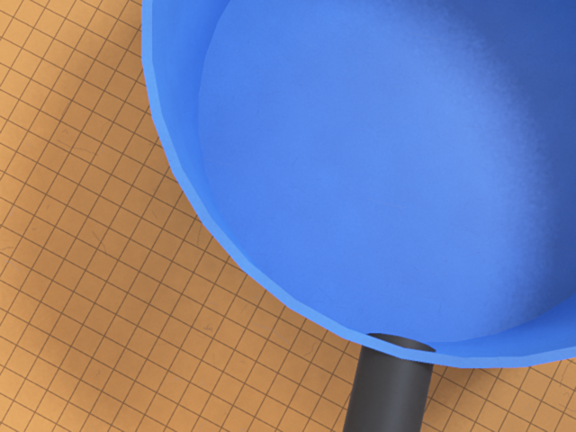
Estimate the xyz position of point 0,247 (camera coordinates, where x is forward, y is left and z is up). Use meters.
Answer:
(0.394, 0.117, -0.013)

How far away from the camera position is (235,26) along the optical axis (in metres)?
0.400

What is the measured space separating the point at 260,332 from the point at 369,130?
93mm

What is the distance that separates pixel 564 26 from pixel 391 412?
0.205 metres

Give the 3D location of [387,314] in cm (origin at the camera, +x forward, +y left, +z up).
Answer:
(38.6, -4.0, -3.9)

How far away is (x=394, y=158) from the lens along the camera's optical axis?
1.291 ft

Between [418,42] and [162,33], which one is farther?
[418,42]

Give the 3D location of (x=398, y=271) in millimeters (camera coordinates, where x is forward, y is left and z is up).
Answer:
(388, -44, -22)

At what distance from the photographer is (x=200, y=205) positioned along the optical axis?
280 millimetres

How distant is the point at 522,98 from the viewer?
39.6 cm

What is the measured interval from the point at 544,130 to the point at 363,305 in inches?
4.04

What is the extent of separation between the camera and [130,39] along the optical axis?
40.4cm

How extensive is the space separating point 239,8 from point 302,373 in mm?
152

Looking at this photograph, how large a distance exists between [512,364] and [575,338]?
0.094 feet

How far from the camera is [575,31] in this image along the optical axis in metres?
0.399

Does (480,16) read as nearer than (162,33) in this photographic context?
No

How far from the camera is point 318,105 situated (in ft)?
1.300

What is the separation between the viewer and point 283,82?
15.65 inches

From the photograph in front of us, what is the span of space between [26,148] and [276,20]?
116mm

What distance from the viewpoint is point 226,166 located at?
394 millimetres
